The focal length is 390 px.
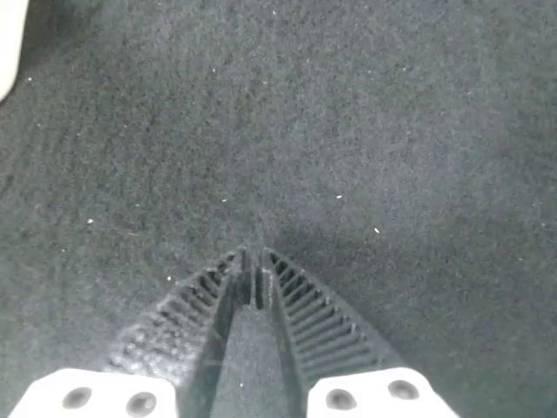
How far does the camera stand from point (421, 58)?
14.2cm

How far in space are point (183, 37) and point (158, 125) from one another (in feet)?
0.110

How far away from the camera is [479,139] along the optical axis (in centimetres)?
13.3

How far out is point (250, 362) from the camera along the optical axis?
0.434ft

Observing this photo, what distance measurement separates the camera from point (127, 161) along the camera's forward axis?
0.142 metres

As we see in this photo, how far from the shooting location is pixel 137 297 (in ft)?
0.468

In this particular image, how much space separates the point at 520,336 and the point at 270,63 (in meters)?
0.123

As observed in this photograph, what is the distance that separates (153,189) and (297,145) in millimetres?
53

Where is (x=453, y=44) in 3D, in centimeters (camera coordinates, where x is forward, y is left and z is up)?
(14.1, -6.4, 5.6)

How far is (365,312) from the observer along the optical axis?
5.13 inches

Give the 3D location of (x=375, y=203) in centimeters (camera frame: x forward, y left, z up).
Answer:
(13.3, -3.4, 0.0)

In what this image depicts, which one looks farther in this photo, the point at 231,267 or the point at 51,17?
the point at 51,17

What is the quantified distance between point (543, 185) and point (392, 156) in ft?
0.161

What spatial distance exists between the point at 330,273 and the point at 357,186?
31 mm

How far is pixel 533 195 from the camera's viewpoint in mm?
129

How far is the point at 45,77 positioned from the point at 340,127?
0.114 metres

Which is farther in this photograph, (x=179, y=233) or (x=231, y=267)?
(x=179, y=233)

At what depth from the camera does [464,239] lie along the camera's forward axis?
13.0cm

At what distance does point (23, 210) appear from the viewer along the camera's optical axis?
14.9 centimetres

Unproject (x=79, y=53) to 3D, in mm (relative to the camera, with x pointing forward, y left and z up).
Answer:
(152, 74, 57)
